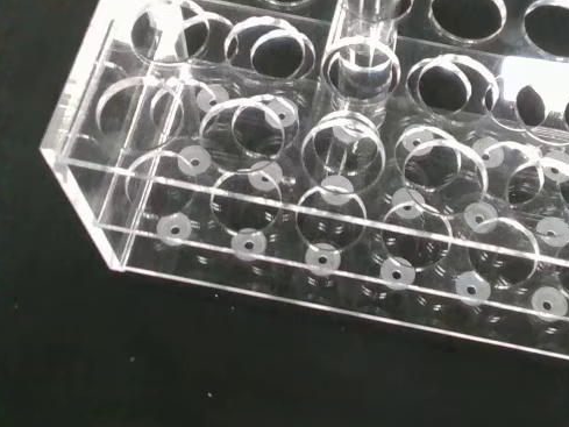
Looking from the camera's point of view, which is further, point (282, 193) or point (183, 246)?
point (183, 246)

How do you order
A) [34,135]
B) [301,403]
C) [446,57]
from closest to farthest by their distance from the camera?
[446,57] → [301,403] → [34,135]

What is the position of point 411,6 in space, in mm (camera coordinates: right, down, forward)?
(33, -53, 183)

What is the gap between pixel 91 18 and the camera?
0.867 feet

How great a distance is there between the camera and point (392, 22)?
7.17 inches

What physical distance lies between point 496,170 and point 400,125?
0.090 ft

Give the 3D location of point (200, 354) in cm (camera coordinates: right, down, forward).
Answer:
(-2.5, 4.2, 21.3)

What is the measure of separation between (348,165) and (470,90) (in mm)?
38

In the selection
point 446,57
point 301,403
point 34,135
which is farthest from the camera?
point 34,135

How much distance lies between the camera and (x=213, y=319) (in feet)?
0.71

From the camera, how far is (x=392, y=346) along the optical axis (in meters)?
0.22

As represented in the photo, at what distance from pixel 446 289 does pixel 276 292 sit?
0.05m

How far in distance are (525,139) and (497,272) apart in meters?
0.05

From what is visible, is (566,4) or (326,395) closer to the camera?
(566,4)

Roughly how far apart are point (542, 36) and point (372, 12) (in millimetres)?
49

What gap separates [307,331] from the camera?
217mm

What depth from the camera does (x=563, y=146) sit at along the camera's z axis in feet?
0.60

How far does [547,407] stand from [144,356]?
120 mm

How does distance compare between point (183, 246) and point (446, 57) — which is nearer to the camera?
point (446, 57)

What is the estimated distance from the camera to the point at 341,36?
0.603 ft

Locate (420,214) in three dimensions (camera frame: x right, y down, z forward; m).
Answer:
(0.035, 0.000, 0.183)

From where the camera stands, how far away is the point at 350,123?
18.8 cm

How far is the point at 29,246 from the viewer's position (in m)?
0.23
